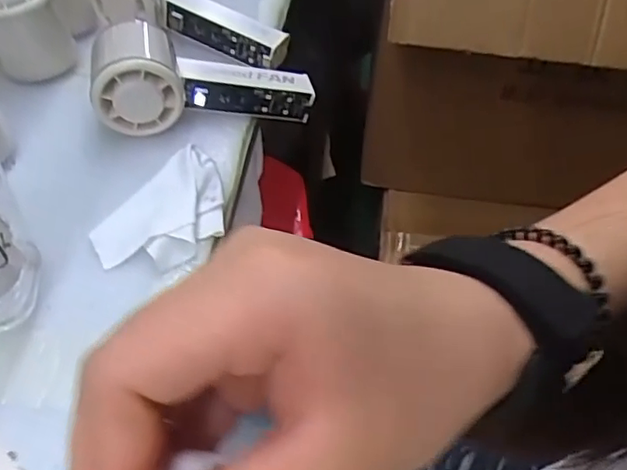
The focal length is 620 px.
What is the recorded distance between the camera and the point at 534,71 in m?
0.712

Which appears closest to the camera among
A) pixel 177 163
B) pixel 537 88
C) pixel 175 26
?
pixel 177 163

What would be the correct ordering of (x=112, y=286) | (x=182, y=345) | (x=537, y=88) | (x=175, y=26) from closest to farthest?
(x=182, y=345)
(x=112, y=286)
(x=175, y=26)
(x=537, y=88)

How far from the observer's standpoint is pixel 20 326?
31.8 centimetres

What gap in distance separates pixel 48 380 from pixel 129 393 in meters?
0.204

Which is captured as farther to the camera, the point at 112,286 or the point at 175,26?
the point at 175,26

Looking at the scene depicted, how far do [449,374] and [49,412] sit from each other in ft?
0.709

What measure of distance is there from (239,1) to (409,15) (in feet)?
0.786

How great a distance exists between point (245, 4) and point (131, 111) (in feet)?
1.625

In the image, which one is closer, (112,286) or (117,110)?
(112,286)

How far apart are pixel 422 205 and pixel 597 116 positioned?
0.248 metres

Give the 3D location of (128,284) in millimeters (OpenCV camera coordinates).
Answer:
(-102, 27, 339)

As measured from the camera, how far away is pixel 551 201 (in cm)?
85.0

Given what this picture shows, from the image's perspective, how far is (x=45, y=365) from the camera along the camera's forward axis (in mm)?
307

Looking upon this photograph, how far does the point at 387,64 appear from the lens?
64.9cm

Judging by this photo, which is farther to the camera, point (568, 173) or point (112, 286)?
point (568, 173)

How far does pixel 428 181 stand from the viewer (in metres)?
0.849

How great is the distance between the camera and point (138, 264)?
34.6 cm

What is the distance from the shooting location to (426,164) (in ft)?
2.688

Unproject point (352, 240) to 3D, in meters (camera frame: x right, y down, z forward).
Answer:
(0.058, 0.009, 0.913)

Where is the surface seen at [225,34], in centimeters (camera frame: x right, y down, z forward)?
(-6.8, -15.4, 47.4)

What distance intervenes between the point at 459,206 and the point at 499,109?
17.3 centimetres

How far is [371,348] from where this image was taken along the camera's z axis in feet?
0.459
